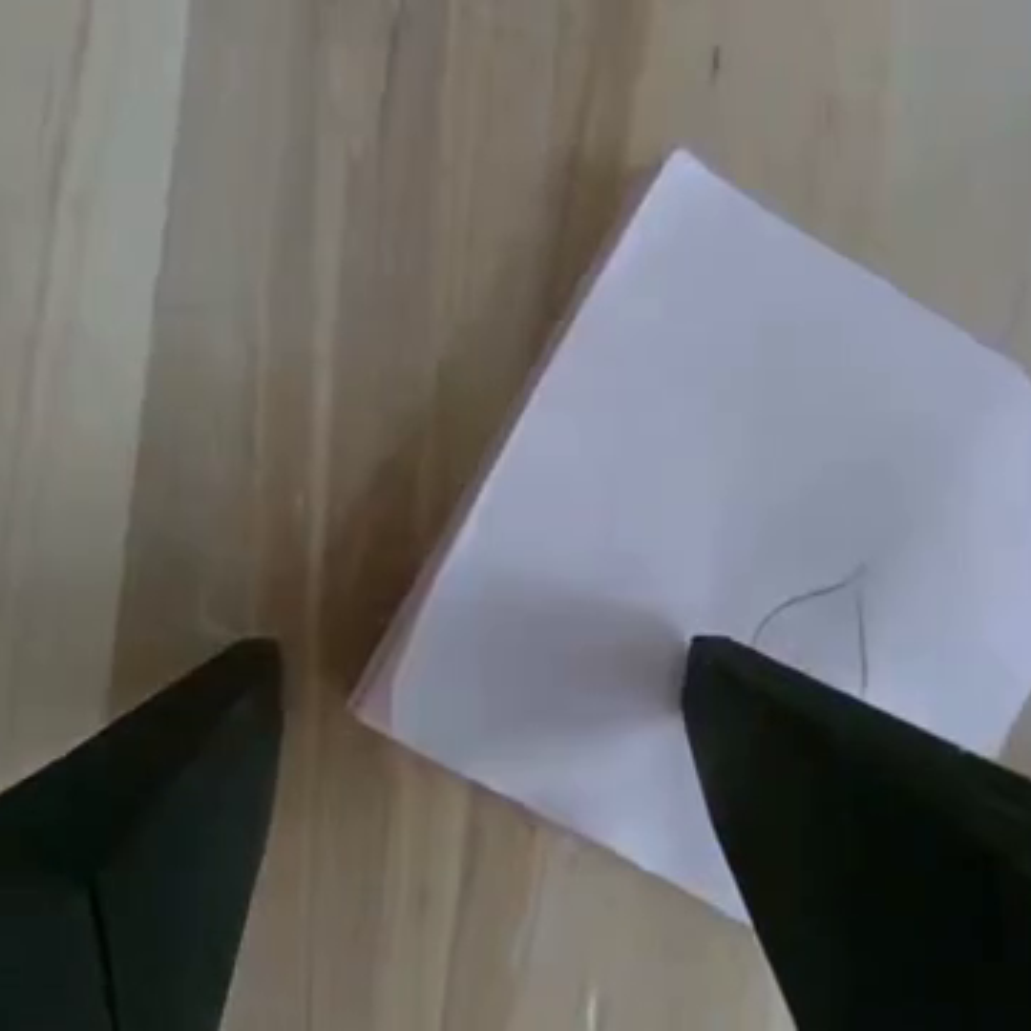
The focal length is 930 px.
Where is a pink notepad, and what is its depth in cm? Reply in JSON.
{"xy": [791, 476], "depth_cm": 12.0}
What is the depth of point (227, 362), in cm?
11.0
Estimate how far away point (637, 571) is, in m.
0.12
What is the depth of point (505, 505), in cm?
11.4
